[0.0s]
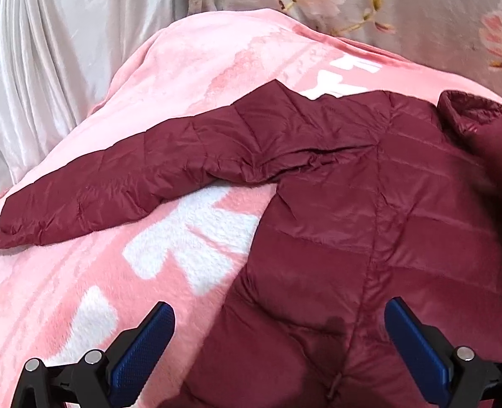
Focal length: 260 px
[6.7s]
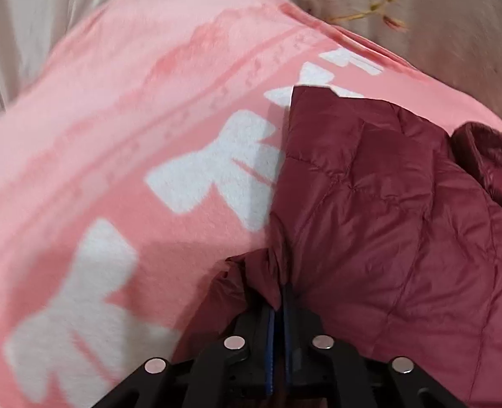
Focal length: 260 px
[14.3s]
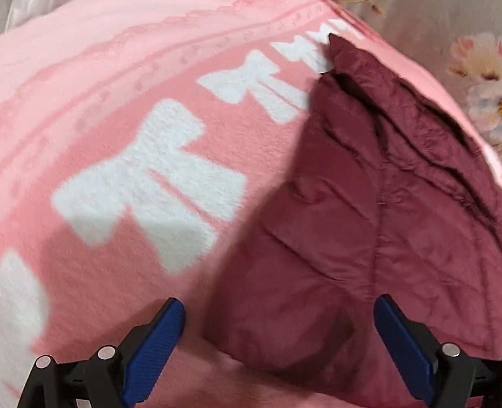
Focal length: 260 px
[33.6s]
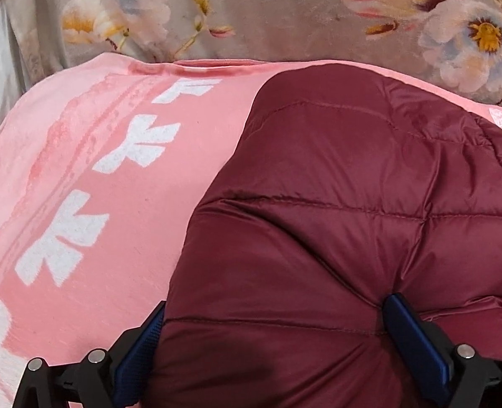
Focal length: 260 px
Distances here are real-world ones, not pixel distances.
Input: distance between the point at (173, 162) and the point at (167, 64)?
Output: roughly 28.8 centimeters
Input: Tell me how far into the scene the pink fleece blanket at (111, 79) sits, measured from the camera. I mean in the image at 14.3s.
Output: I'd say 16.0 centimeters.
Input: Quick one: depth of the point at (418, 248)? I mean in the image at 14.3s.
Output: Roughly 15.4 centimeters from the viewpoint.
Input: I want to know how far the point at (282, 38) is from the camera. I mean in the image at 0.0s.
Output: Maybe 43.3 centimeters.
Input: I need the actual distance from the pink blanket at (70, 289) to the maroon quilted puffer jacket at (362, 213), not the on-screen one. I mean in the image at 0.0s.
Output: It's about 24.3 centimeters.
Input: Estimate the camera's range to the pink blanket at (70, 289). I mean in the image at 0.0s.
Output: 16.7 centimeters from the camera.
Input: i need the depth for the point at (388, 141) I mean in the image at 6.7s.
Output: It's 17.0 centimeters away.
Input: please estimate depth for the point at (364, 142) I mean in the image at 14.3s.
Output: Estimated at 20.6 centimeters.
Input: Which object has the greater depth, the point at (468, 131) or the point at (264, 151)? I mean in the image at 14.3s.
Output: The point at (468, 131) is deeper.
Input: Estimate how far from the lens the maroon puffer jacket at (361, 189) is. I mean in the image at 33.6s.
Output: It's roughly 10.0 centimeters from the lens.
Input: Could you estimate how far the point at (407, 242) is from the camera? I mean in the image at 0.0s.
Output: About 15.4 centimeters from the camera.
